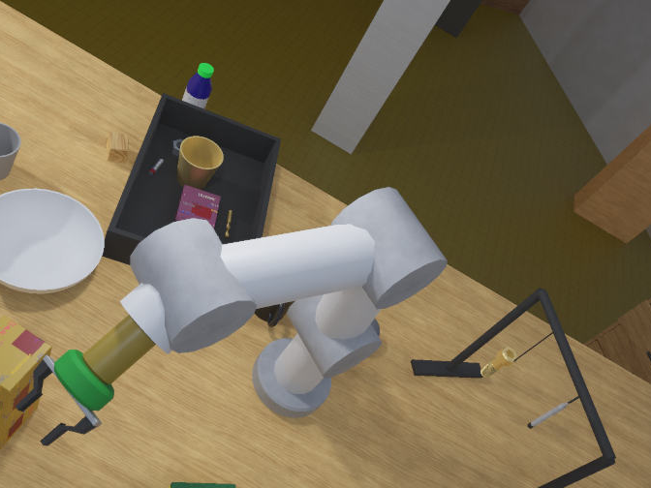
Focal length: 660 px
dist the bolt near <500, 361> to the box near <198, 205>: 2 ft
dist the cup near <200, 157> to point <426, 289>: 2 ft
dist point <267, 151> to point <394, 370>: 2 ft
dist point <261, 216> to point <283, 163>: 5 ft
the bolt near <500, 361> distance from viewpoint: 4 ft
